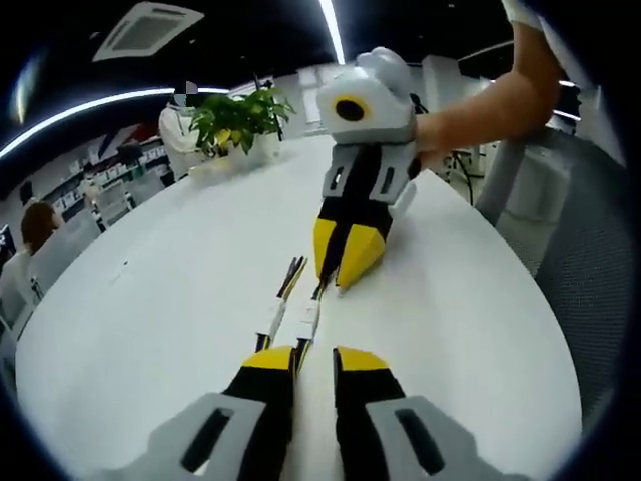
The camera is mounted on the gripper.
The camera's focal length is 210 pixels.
The z-distance from the camera to the round white table at [149, 310] is 0.172 m.
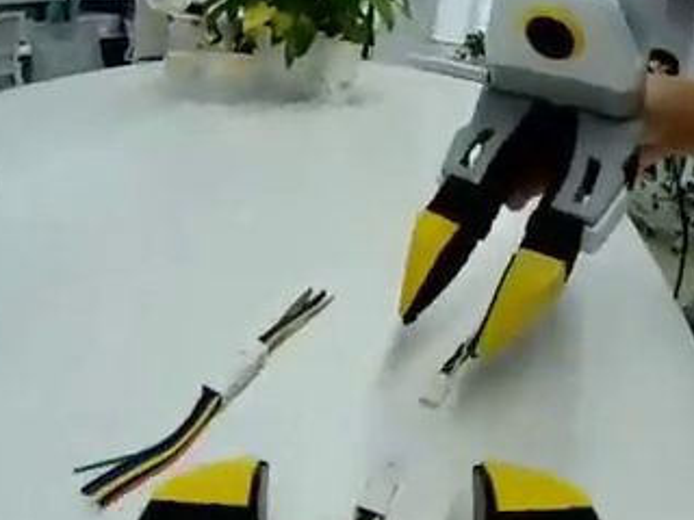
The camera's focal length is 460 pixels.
The z-distance from the camera to the green potted plant at [287, 7] is 0.641 m.
